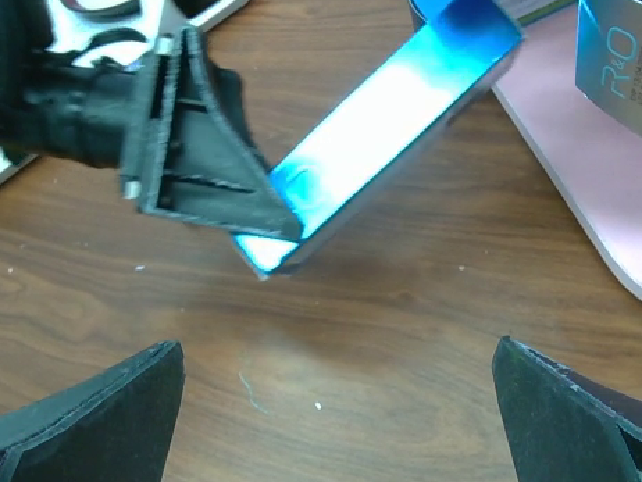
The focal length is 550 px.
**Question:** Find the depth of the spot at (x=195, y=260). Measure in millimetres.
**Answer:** The depth is 469 millimetres.

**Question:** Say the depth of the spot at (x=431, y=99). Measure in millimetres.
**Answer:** It's 300 millimetres away.

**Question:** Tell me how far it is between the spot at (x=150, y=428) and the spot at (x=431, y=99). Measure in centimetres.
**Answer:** It's about 23.5 centimetres.

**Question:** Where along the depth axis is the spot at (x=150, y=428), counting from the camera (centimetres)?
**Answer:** Around 12.3 centimetres.

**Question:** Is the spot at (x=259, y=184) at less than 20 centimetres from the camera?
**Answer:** No.

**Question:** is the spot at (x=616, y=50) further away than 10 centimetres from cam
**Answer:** Yes.

